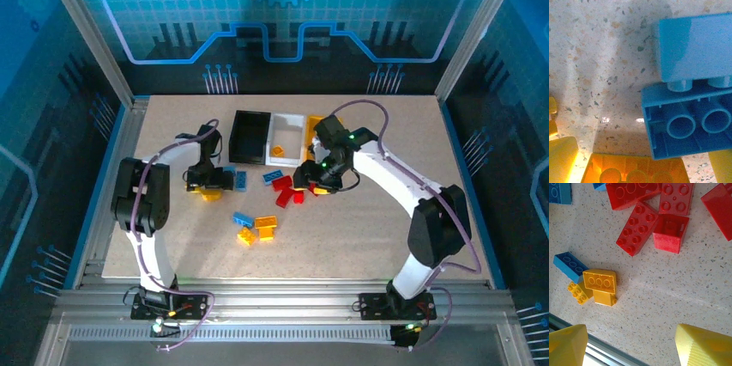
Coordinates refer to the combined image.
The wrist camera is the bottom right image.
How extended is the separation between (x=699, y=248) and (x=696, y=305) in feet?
0.262

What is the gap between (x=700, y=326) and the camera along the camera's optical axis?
221mm

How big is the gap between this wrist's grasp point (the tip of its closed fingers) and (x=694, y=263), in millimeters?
135

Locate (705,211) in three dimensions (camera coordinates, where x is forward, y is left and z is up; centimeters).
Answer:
(17.1, -7.2, 7.0)

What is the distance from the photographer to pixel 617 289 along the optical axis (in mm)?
260

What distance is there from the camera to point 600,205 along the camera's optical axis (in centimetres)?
21.9

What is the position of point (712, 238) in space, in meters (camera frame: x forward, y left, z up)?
(0.177, -0.082, 0.041)

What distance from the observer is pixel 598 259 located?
255mm

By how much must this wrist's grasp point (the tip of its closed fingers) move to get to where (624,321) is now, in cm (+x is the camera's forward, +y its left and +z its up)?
(18.9, 2.5, -5.5)

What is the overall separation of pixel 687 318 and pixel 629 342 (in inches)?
5.24

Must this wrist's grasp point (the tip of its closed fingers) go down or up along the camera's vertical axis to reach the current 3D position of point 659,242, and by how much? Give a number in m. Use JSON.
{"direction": "up", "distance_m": 0.074}

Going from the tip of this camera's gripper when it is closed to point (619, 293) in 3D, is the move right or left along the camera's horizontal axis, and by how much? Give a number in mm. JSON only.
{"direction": "left", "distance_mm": 32}

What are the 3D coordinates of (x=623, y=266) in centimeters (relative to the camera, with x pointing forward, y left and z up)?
(23.9, 2.8, 1.2)

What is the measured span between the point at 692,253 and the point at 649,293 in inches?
3.44

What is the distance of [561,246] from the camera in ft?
0.925

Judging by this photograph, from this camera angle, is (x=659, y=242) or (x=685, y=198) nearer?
(x=685, y=198)

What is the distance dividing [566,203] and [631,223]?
12.2 centimetres

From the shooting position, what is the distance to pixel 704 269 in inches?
7.56

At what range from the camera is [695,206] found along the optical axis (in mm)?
172

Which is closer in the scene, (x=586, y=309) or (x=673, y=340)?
(x=673, y=340)

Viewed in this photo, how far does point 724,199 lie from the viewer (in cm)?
13.6

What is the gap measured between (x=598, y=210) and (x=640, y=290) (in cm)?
13.9

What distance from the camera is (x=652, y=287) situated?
0.231 meters

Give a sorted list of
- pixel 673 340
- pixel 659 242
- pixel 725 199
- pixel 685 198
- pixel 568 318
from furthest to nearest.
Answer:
pixel 568 318
pixel 673 340
pixel 659 242
pixel 685 198
pixel 725 199

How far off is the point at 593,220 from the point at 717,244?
0.592ft

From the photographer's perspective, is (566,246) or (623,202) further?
(566,246)

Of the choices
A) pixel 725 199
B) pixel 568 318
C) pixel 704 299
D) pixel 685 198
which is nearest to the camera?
pixel 725 199
